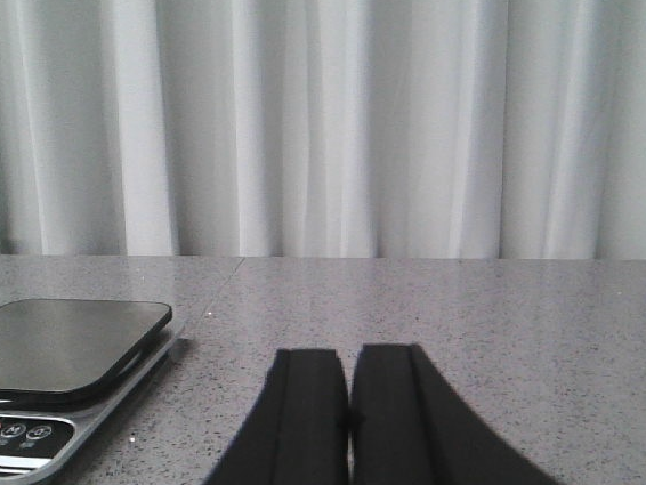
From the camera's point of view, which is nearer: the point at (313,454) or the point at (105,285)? the point at (313,454)
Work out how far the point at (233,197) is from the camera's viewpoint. approximately 30.0 inches
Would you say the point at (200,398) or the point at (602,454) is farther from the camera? the point at (200,398)
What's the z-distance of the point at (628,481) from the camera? approximately 11.9 inches
